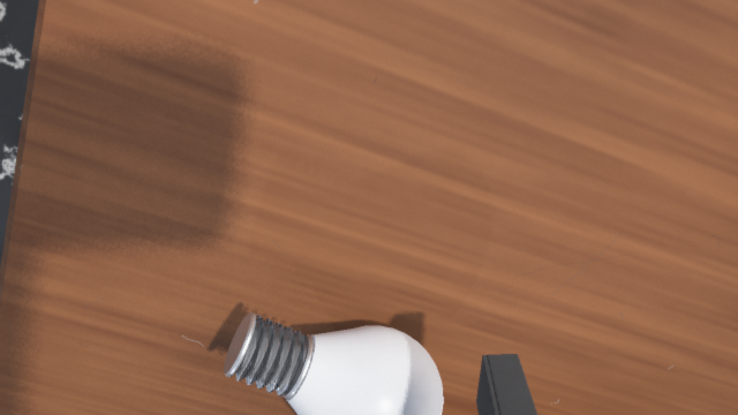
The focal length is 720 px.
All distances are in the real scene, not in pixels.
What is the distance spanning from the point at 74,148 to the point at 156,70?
0.03m

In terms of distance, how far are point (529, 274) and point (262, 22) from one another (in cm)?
9.3

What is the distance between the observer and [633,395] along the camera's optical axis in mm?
212

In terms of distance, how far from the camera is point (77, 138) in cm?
16.4

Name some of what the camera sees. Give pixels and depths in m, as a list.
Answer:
- bulb [337,369]: 0.171 m

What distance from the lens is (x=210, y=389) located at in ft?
0.69

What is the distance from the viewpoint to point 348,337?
0.18 meters

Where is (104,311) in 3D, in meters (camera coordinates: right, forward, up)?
(-0.071, 0.193, -0.028)

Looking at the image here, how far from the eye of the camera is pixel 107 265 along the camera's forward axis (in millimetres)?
184

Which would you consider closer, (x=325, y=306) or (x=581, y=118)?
(x=581, y=118)

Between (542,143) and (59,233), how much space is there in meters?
0.12

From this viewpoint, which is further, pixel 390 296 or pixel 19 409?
pixel 19 409

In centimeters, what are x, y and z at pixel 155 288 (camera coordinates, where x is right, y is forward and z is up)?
(-5.6, 18.8, -2.1)

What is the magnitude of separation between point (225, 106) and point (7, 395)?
0.12 meters

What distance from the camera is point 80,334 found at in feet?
0.65

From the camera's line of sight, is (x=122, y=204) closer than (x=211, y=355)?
Yes

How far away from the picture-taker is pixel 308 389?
0.17 m

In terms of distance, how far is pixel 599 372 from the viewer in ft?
0.68
